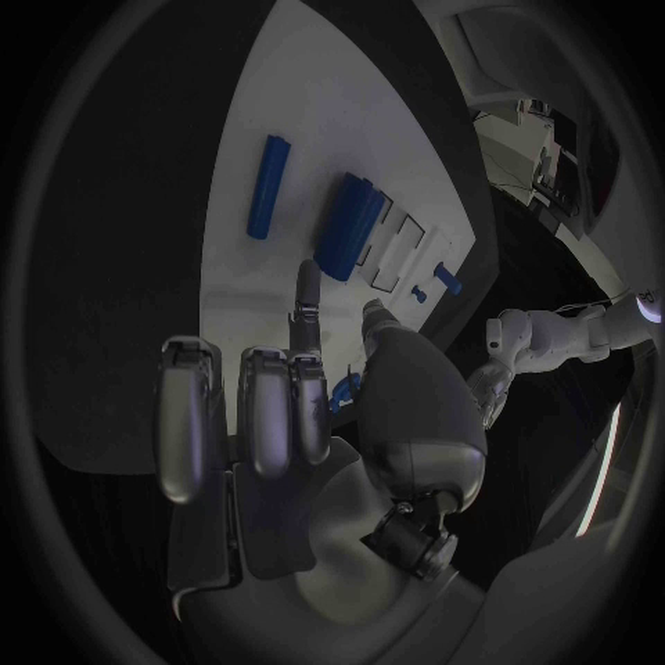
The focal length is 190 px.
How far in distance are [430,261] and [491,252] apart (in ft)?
1.113

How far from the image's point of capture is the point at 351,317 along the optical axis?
22.4 cm

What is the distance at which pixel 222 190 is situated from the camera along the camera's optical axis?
0.299 feet

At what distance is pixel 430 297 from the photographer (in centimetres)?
29.5

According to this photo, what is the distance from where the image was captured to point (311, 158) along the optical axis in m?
0.105

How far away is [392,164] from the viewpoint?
131 millimetres

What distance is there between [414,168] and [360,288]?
0.384 feet

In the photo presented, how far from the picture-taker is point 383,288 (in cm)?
18.9

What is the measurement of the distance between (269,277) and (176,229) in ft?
0.251

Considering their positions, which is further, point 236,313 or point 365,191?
point 236,313

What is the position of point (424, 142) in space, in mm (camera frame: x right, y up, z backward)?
(91, 144, -127)

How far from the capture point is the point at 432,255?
0.729 ft

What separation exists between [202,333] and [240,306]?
3.9 cm

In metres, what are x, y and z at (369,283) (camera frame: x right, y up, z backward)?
(0.040, 0.038, -0.178)

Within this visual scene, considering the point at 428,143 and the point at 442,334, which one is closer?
the point at 428,143

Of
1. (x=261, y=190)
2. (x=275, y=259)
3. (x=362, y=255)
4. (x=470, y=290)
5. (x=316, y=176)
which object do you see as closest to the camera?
(x=261, y=190)

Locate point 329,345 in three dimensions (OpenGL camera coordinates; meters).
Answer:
(0.001, -0.014, -0.231)

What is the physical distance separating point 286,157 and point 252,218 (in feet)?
0.116

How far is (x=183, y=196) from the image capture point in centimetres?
8.3

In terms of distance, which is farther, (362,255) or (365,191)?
(362,255)

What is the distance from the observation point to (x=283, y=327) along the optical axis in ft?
0.564

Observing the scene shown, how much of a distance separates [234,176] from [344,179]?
7.2cm

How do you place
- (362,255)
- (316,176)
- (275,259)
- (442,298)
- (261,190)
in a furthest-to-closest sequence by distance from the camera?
(442,298) → (362,255) → (275,259) → (316,176) → (261,190)
